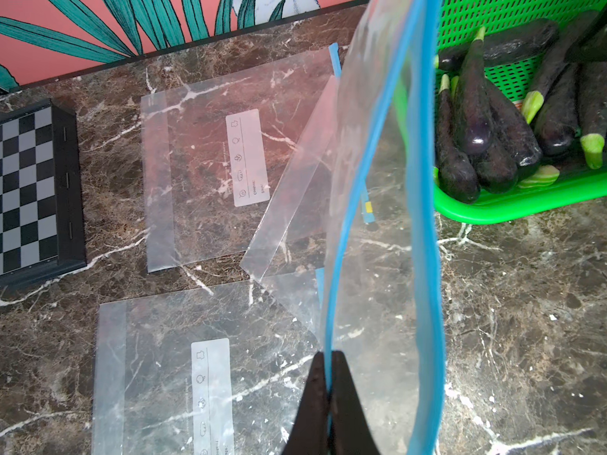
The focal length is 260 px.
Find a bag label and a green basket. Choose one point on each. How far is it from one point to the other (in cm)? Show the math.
Bag label: pixel (251, 190), depth ≈ 37.1 cm
Green basket: pixel (491, 211), depth ≈ 24.1 cm
Difference in the image plane ≈ 26.9 cm
Depth difference = 37.1 − 24.1 = 13.0 cm
Distance = √(difference in the image plane² + depth difference²) = √(26.9² + 13.0²) = 29.9 cm
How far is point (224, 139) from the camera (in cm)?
39.1
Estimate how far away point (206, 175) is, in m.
0.383
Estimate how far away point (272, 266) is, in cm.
34.7
